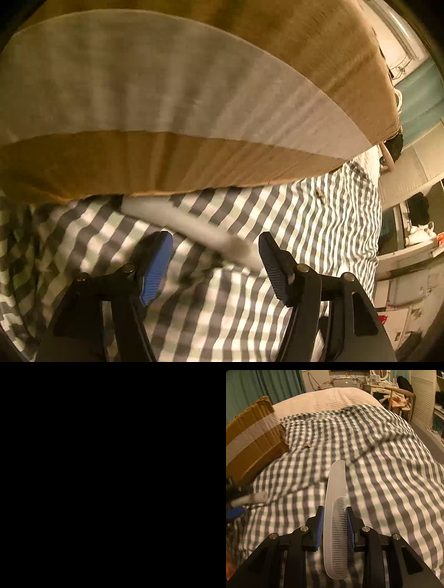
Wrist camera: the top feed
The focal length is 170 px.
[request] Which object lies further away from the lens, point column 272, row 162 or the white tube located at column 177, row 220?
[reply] The white tube located at column 177, row 220.
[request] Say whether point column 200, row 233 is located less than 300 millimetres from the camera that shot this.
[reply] Yes.
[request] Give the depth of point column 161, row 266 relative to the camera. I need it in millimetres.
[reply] Approx. 89 millimetres.
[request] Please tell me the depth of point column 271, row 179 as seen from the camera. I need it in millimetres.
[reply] Approx. 114 millimetres.
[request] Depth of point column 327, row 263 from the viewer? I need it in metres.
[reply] Approx. 0.174 metres.
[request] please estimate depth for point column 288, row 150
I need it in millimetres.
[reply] Approx. 67 millimetres.
